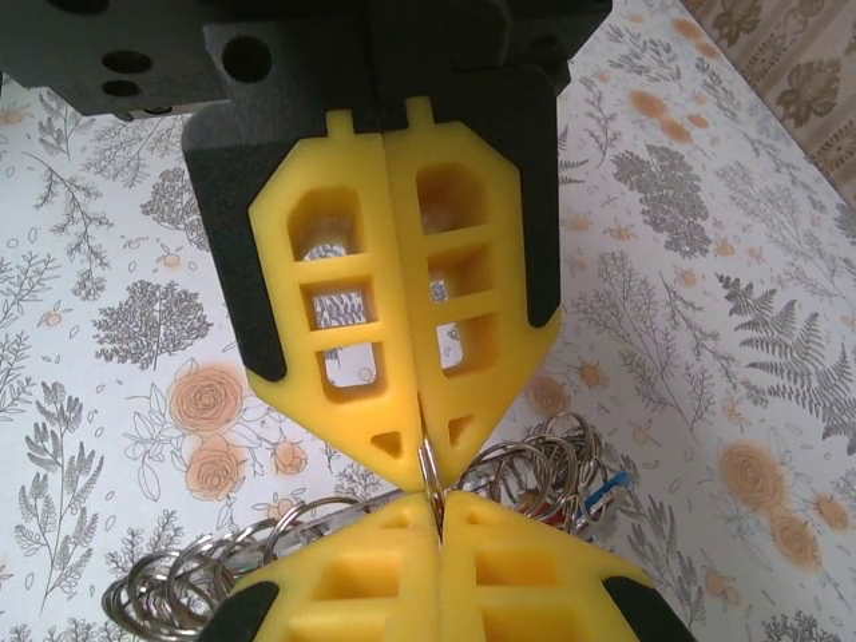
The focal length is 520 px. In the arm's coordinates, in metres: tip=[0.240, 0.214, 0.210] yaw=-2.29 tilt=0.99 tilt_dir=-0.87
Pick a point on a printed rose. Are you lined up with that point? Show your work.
Printed rose: pixel (206, 400)
Going straight down, the gripper lands at: (348, 592)
Error right in the image ≈ -0.084 m
Error up in the image ≈ 0.095 m
Image right, in the arm's axes = (cos(yaw), sin(yaw)) = (cos(-2.29), sin(-2.29)) = (-0.659, -0.752)
Image up, in the arm's axes = (-sin(yaw), cos(yaw)) = (0.752, -0.659)
Move = error right * image right + error up * image up = -0.084 * (-0.659, -0.752) + 0.095 * (0.752, -0.659) = (0.127, 0.001) m
Target = tip + move = (0.240, 0.214) + (0.127, 0.001) = (0.367, 0.215) m
Length of the move = sqrt(0.127^2 + 0.001^2) = 0.127 m
Lined up (within 0.02 m)? 0.127 >= 0.02, so no
